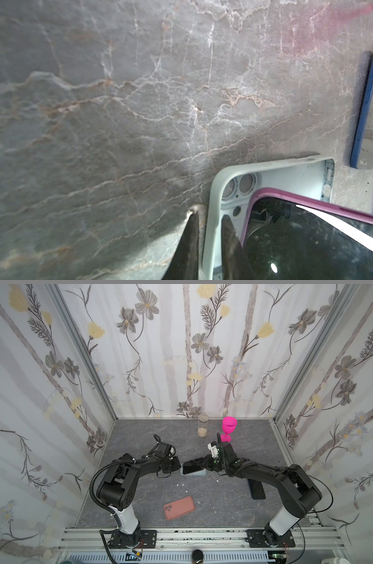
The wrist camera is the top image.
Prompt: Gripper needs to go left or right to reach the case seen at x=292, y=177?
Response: Right

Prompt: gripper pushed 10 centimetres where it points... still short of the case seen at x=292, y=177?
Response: No

